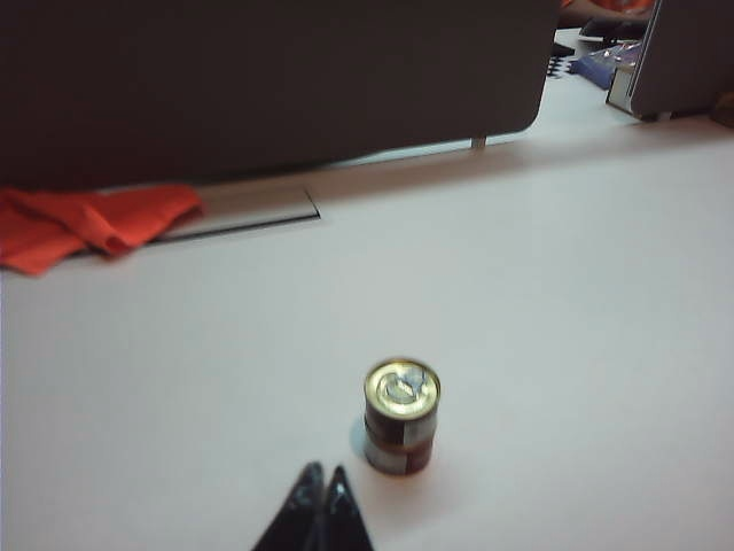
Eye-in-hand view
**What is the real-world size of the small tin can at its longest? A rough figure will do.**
The actual length of the small tin can is close to 3 inches.

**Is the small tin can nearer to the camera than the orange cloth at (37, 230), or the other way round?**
The orange cloth at (37, 230) and the small tin can differ in depth, and the closer of them is the small tin can.

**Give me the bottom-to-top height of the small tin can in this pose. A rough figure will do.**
As it sits, the small tin can is 3 inches tall.

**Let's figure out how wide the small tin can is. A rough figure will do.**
Side to side, the width of the small tin can is about 2 inches.

